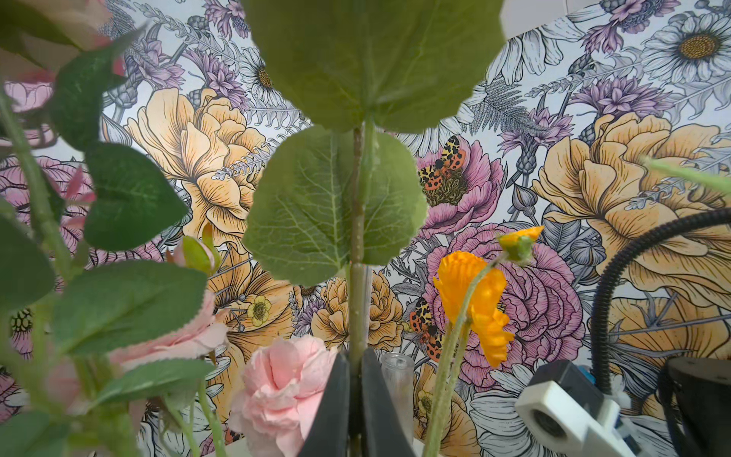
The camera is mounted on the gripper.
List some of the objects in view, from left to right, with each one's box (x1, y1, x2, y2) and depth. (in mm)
pink flower: [134, 38, 185, 89]; 482 mm
pink flower: [229, 336, 337, 457]; 154 mm
pink flower: [417, 136, 503, 238]; 671 mm
pink flower: [423, 224, 585, 391]; 540 mm
orange poppy flower: [434, 251, 514, 367]; 182 mm
pink flower: [498, 108, 574, 156]; 561 mm
orange poppy flower: [498, 226, 544, 265]; 157 mm
pink flower: [569, 77, 673, 118]; 497 mm
pink flower: [583, 21, 624, 53]; 521 mm

